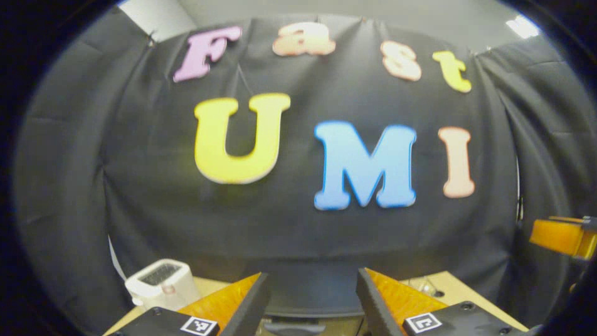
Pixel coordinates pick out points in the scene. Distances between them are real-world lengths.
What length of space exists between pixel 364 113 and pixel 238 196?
53.5cm

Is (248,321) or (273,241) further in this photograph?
(273,241)

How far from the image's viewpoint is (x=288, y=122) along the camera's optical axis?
647mm

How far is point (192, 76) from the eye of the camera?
2.197 ft

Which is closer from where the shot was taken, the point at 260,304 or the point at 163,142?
the point at 260,304

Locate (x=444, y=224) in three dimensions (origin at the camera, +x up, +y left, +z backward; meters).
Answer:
(-0.237, -0.571, -0.604)

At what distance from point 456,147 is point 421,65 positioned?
42.9 cm

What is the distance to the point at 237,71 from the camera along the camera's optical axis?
0.67 meters

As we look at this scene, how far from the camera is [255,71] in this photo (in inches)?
26.14

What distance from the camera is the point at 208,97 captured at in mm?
656

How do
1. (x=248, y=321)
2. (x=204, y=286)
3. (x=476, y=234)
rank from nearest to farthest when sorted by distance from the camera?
(x=248, y=321), (x=204, y=286), (x=476, y=234)

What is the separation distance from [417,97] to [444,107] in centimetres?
13.8

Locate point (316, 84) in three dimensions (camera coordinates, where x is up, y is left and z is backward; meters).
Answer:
(0.337, -0.062, -0.656)

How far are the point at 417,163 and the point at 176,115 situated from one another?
916 mm

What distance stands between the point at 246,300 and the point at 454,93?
1003mm

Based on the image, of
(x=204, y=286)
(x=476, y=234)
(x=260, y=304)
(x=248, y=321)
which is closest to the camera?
(x=248, y=321)

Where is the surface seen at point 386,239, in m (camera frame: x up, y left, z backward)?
(-0.286, -0.314, -0.621)

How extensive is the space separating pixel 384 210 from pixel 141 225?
98.4 centimetres

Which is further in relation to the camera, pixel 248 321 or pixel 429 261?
pixel 429 261

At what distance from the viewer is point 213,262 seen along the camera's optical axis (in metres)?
0.65

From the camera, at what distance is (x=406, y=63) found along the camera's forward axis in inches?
25.42

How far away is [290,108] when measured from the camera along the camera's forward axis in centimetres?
65.3

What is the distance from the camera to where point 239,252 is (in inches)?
25.47
